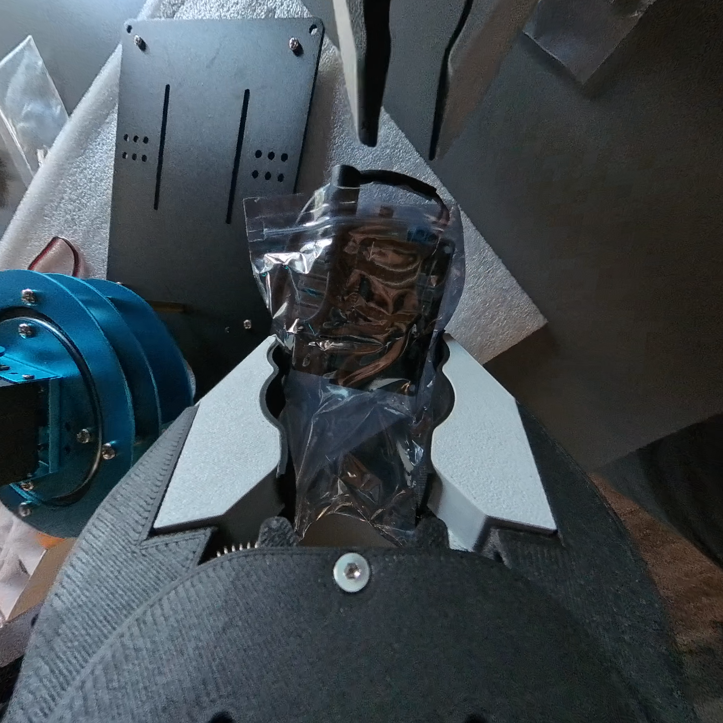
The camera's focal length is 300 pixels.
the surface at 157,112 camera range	17.8 cm
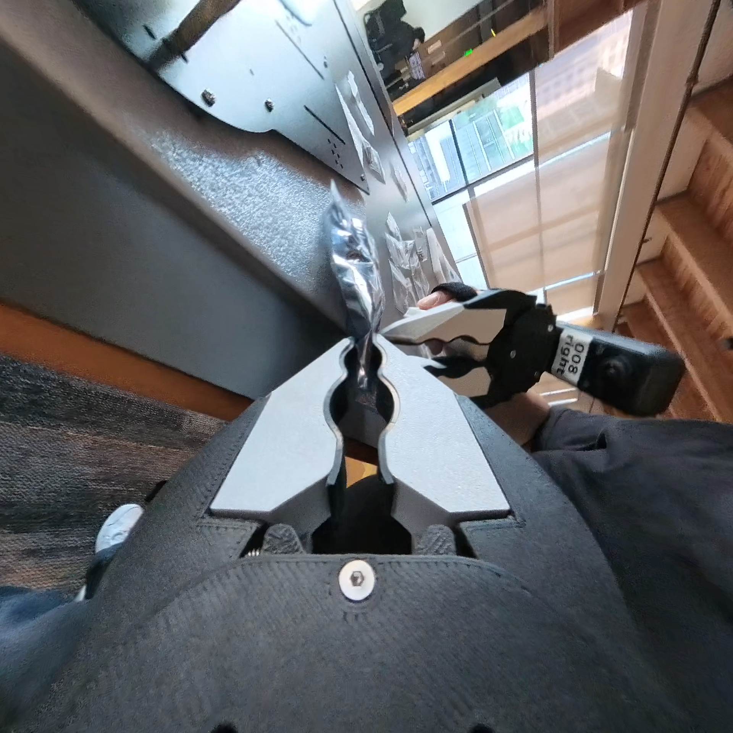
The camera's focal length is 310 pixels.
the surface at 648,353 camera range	18.0 cm
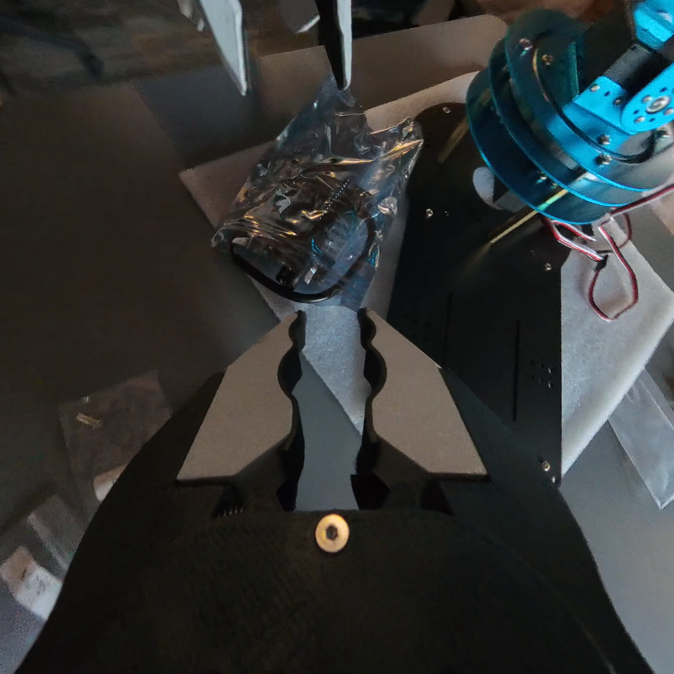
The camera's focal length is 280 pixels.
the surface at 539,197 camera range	16.2 cm
